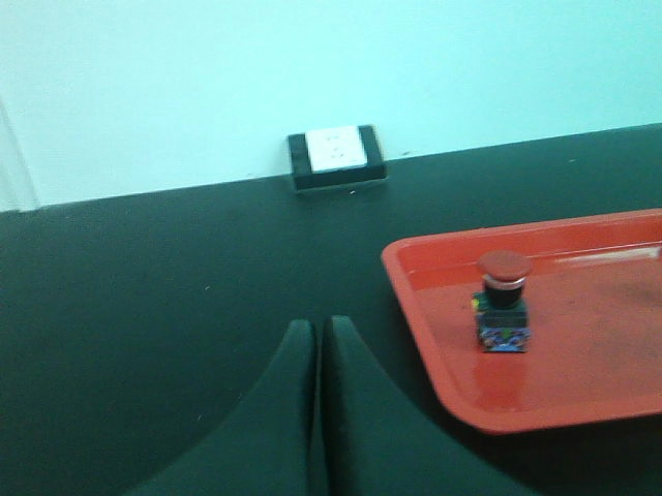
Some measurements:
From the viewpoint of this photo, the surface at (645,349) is 40 centimetres away.
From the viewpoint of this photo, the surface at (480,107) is 88 centimetres away.
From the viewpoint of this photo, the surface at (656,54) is 88 centimetres away.
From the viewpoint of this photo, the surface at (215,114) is 83 centimetres away.
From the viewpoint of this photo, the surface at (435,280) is 52 centimetres away.
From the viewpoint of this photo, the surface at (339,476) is 8 centimetres away.
